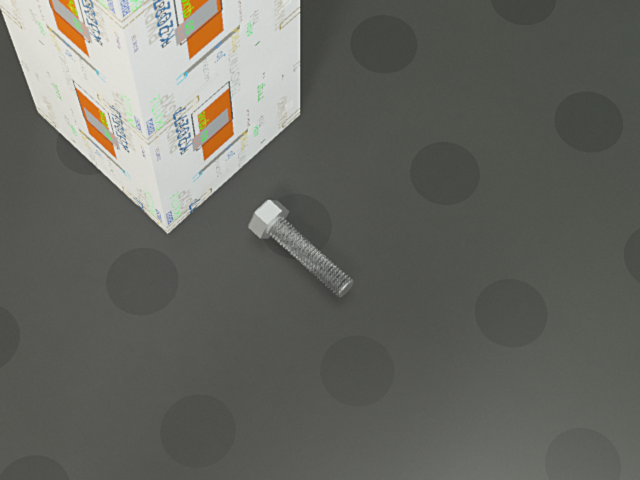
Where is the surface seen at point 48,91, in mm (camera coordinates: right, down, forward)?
(-92, -51, 491)

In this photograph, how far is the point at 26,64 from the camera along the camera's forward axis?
487 mm

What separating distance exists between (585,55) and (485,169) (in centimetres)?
6.2

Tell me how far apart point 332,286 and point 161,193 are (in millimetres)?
67

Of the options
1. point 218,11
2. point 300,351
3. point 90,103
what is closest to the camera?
point 218,11

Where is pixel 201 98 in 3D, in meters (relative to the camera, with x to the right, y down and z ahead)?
(-0.037, -0.044, 0.450)

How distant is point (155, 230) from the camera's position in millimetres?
508

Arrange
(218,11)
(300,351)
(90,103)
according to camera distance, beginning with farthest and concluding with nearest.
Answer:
1. (300,351)
2. (90,103)
3. (218,11)

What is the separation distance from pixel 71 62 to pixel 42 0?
2.9 cm

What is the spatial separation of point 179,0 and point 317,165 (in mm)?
136

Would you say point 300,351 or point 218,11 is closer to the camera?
point 218,11

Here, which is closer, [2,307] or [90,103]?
[90,103]

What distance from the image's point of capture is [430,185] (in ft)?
1.693

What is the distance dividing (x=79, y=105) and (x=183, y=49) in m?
0.070

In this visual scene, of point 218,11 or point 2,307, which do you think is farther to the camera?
point 2,307

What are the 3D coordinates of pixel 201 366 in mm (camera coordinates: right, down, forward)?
(-40, 43, 489)

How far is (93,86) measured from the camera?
1.453 feet

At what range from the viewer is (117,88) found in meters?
0.425

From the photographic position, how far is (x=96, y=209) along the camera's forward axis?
1.677 ft

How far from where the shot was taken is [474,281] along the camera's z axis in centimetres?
50.2

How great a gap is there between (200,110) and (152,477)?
12.2 centimetres

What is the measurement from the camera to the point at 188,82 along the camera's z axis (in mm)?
434

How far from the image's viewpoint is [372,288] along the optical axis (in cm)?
50.1
